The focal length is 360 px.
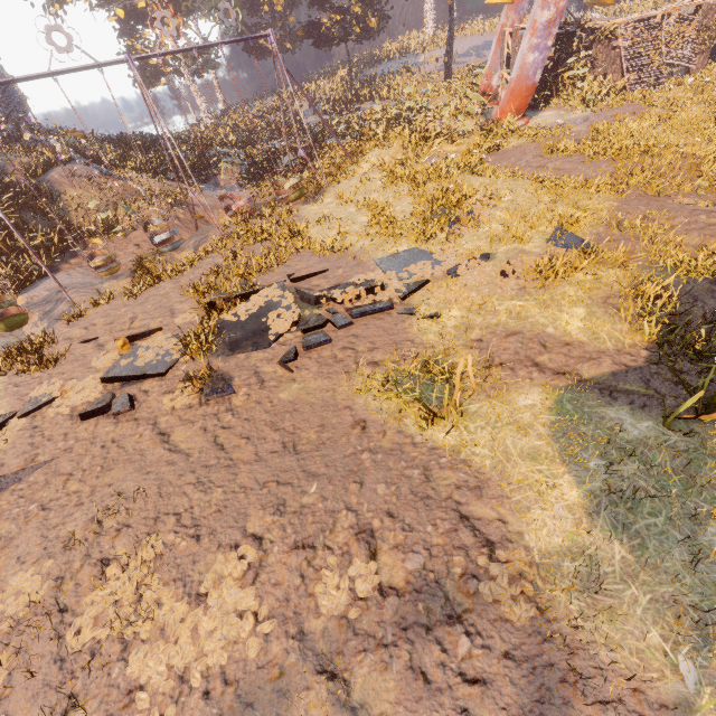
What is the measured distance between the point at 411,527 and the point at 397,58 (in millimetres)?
60522

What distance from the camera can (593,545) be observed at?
3799 mm

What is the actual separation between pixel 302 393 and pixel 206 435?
1844 mm

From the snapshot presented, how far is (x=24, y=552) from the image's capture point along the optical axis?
5156 millimetres

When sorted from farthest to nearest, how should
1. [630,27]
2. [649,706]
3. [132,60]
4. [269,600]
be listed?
[630,27] > [132,60] > [269,600] > [649,706]

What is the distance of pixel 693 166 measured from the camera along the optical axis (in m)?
10.8

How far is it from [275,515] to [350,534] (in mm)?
1061

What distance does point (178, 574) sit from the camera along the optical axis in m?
4.30

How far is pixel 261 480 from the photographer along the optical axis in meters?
5.19

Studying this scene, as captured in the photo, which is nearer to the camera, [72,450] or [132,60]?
[72,450]

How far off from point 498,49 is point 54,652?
111 ft

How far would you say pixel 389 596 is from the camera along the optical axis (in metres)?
3.73

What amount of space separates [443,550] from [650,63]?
28648mm

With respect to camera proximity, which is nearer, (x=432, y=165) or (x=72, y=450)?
(x=72, y=450)

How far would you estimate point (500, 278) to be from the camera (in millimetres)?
8000

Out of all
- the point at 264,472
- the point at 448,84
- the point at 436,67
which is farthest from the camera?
the point at 436,67

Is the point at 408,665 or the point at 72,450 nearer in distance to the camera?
the point at 408,665

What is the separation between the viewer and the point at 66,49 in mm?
11219

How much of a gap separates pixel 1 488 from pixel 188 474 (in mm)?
3917

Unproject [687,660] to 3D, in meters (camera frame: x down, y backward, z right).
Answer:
(2.49, -2.94, 2.71)

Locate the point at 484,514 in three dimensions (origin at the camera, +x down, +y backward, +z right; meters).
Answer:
(1.85, -4.25, 1.51)

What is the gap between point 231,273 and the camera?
1143 cm

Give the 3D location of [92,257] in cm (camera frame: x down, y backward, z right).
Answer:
(-418, -1496, -1110)
